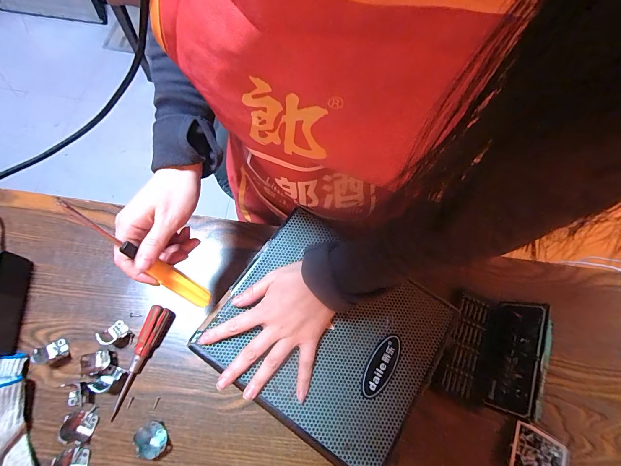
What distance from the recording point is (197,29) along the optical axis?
7.08 inches

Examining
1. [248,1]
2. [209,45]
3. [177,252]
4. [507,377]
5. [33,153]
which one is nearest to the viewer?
[248,1]

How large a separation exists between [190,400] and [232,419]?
57mm

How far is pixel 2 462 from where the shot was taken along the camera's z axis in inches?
12.66

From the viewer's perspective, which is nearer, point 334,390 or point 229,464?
point 334,390

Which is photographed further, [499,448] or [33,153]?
[33,153]

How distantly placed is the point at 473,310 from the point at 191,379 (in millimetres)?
396

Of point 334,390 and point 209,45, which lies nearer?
point 209,45

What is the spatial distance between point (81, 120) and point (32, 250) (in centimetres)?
154.2

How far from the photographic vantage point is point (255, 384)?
30.0cm

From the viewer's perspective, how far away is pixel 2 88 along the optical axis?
4.525 feet

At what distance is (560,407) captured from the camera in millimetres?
401

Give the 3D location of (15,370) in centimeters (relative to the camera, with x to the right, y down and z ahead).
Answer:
(-35.7, 16.7, 35.6)

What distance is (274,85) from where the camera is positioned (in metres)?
0.178

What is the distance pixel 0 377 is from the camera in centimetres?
34.7

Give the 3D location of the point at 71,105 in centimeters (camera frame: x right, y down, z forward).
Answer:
(-124.2, -65.8, 153.8)

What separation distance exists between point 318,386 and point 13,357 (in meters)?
0.375

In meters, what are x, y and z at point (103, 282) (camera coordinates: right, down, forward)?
(-0.294, 0.070, 0.421)

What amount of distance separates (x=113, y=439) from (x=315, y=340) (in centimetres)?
27.7

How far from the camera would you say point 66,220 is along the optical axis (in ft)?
1.455

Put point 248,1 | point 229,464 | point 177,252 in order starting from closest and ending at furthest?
point 248,1 → point 177,252 → point 229,464

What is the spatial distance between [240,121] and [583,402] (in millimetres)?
542

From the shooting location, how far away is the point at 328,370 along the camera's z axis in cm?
31.8
